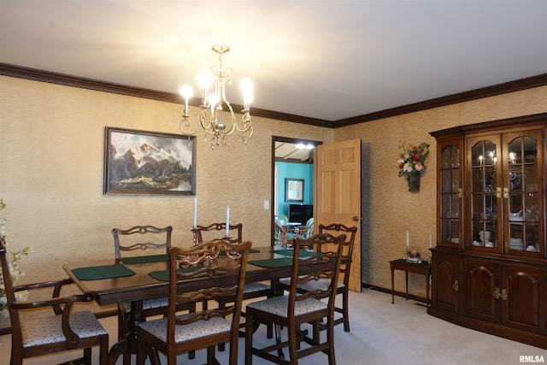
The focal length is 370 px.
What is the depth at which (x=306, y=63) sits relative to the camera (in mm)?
3377

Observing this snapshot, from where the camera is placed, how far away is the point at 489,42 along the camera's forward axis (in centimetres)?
289

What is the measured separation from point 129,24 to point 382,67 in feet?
7.18

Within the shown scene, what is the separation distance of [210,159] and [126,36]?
2112 mm

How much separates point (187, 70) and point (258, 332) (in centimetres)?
262

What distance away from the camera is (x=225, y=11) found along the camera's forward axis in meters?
2.44

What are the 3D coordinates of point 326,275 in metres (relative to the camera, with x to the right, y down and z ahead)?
(0.45, 0.80, 3.21)

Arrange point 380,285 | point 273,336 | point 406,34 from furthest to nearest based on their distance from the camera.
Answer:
point 380,285 > point 273,336 > point 406,34

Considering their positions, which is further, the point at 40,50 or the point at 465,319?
the point at 465,319

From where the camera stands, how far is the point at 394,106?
4.94m

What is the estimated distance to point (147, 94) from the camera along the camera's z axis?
14.0ft

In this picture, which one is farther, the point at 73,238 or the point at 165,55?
the point at 73,238

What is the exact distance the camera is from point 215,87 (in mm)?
3965

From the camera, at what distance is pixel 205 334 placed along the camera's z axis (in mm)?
2207

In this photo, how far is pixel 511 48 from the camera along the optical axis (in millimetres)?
2996

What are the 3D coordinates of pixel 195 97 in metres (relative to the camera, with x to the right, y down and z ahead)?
(-0.96, -1.05, 4.59)

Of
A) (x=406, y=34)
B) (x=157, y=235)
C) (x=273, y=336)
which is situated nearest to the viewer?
(x=406, y=34)

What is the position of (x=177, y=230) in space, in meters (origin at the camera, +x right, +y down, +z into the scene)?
(-1.15, 0.57, 4.47)

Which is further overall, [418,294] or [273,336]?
[418,294]

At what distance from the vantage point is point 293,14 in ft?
8.07

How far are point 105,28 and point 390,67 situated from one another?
2.43 meters

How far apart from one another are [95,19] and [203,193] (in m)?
2.49

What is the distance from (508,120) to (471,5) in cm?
162
